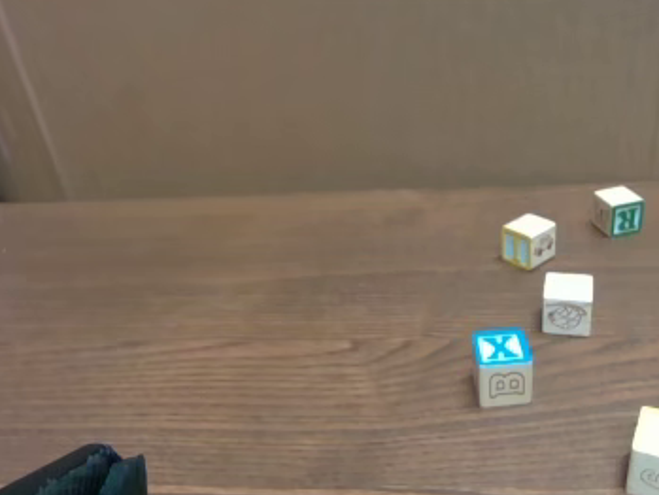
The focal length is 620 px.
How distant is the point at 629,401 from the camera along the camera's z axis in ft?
1.035

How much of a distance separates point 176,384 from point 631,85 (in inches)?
17.87

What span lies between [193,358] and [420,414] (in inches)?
6.36

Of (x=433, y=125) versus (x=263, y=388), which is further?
(x=433, y=125)

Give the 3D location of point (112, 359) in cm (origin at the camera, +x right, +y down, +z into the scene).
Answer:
(-14.2, 7.5, 43.1)

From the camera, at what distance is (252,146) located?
0.652 m

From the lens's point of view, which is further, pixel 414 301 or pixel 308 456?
pixel 414 301

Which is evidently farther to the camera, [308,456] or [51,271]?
[51,271]

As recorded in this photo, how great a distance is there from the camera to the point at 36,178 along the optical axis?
73.8cm

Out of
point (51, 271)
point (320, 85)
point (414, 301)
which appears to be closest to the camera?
point (414, 301)

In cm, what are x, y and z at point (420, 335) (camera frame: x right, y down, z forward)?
(6.1, 5.8, 40.1)

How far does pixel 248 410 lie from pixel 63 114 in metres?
0.460

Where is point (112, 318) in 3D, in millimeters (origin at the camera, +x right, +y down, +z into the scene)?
(-157, 53, 478)

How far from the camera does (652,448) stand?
250 mm

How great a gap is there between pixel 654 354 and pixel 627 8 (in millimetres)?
316

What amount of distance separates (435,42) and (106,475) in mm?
523

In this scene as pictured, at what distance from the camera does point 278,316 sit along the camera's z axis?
1.463ft

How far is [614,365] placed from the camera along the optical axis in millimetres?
343

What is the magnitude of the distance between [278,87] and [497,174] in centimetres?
23.1

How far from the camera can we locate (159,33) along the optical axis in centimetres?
61.8

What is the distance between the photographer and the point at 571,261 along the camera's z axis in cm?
45.1

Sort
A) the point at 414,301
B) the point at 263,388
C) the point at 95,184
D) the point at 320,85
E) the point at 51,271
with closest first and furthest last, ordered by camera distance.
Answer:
the point at 263,388 → the point at 414,301 → the point at 51,271 → the point at 320,85 → the point at 95,184

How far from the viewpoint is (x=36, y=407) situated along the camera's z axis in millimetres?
399
